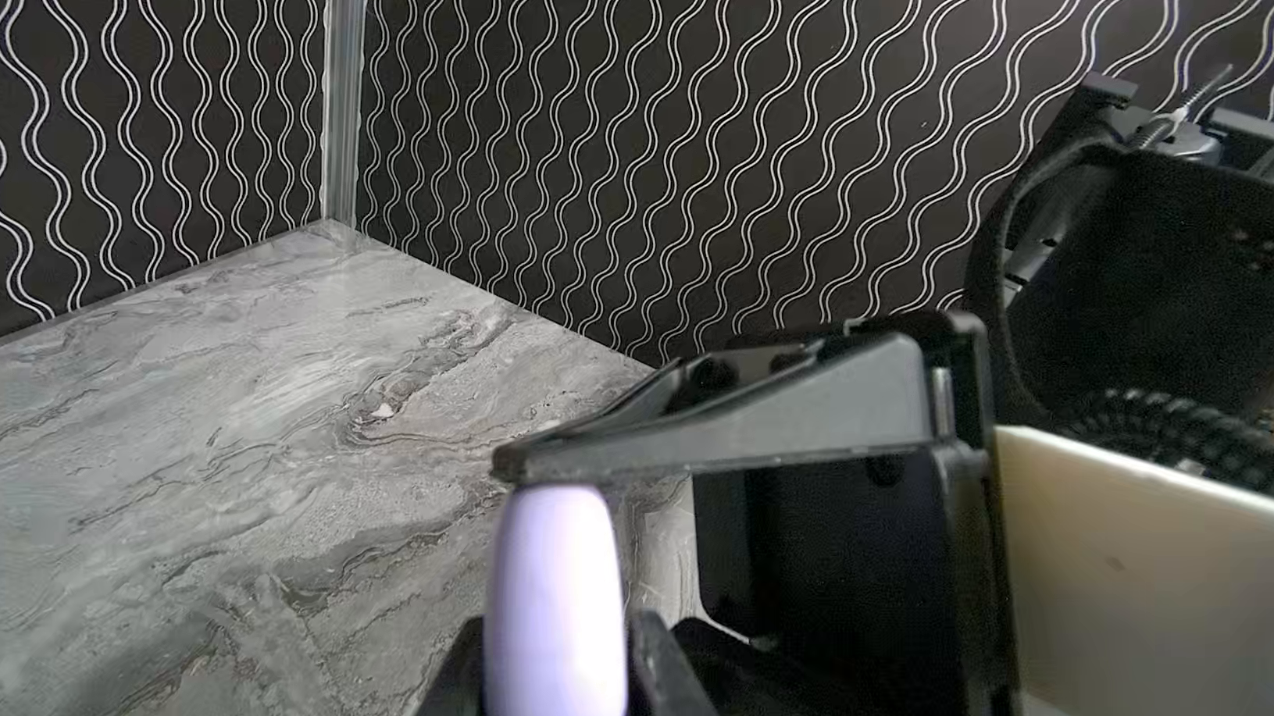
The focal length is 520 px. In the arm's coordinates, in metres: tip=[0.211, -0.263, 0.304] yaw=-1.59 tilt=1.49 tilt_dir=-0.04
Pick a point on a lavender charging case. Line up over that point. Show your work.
Lavender charging case: pixel (554, 685)
Where the gripper would land: (563, 648)
Offset right in the image ≈ -0.007 m
Offset up in the image ≈ -0.016 m
Image right, in the arm's axes = (cos(yaw), sin(yaw)) = (cos(-1.59), sin(-1.59)) = (-0.019, -1.000)
Image up, in the arm's axes = (-sin(yaw), cos(yaw)) = (1.000, -0.019)
Move = offset right · image right + offset up · image up = -0.007 · (-0.019, -1.000) + (-0.016) · (1.000, -0.019) = (-0.016, 0.007) m
Target = tip + move = (0.211, -0.263) + (-0.016, 0.007) = (0.195, -0.256) m
Length of the move = √((-0.016)² + 0.007²) = 0.017 m
Lined up before the move (within 0.02 m)? 0.017 < 0.02, so yes
